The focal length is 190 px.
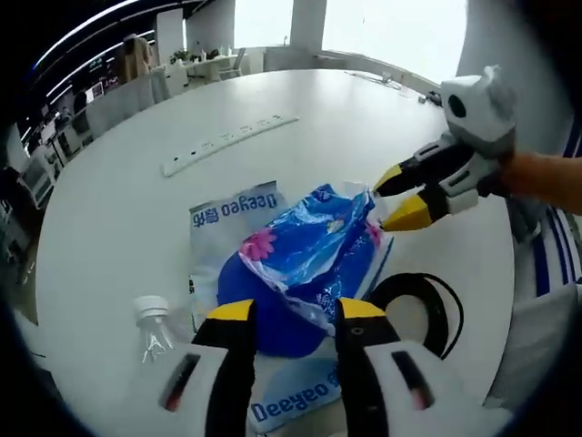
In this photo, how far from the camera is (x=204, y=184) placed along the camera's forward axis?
0.772 feet

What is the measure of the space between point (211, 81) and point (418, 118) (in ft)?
11.286

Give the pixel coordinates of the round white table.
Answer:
[300,118]

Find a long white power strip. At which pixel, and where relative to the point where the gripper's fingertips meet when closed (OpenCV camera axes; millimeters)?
(227, 141), offset (-118, -183, 181)

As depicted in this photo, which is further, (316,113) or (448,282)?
(316,113)

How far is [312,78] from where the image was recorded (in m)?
0.723

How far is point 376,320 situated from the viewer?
79 millimetres

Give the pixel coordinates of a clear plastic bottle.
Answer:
(155, 330)

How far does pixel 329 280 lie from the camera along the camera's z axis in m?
0.143

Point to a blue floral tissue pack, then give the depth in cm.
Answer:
(314,241), 15.8 cm

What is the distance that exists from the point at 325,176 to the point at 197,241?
0.183 m

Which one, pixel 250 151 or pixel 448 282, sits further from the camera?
pixel 250 151

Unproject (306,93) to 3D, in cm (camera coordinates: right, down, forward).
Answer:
(3.2, -40.1, 52.9)

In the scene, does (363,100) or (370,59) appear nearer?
(363,100)

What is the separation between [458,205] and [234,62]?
3339 mm

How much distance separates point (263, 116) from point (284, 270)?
36.7 centimetres

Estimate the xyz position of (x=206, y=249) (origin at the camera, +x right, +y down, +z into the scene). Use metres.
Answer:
(-0.082, 0.030, 0.160)

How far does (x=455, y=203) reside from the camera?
11.7 centimetres

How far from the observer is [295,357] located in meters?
0.119

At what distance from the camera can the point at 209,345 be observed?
2.45 inches

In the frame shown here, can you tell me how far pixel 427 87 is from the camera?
4.433ft

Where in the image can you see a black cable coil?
(432,305)
